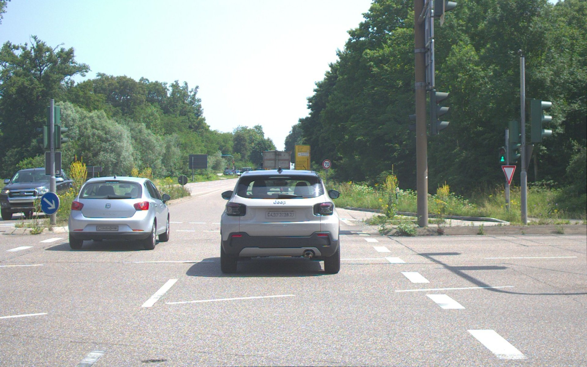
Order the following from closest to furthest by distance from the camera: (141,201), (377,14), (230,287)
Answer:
1. (230,287)
2. (141,201)
3. (377,14)

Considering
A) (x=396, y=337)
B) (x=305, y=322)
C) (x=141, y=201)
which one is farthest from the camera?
(x=141, y=201)

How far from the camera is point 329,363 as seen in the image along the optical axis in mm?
8217

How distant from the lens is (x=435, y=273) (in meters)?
15.7

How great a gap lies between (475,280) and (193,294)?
4158 mm

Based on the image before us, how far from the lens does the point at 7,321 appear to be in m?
10.6

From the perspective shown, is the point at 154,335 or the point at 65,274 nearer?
the point at 154,335

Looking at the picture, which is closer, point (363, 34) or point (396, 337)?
point (396, 337)

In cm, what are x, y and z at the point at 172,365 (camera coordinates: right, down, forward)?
(-94, 147, 832)

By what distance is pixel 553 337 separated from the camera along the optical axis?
9.49 m

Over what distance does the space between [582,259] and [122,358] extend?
1157 cm

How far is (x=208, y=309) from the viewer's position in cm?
1154

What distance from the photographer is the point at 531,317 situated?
35.2 feet

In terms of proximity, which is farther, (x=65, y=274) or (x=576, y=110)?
(x=576, y=110)

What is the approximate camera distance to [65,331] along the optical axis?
9.87 metres

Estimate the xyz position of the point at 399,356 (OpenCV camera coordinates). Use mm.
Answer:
(884, 1434, 8553)

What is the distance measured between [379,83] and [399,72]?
5.13 metres

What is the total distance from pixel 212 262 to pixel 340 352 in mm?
8949

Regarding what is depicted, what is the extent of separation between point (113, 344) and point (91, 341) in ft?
1.03

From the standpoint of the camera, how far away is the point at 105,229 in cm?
1954

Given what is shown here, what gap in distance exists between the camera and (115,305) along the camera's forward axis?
38.7 ft

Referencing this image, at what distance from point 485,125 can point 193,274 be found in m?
39.8

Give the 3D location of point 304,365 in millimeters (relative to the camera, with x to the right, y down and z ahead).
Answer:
(102, 1447, 8246)
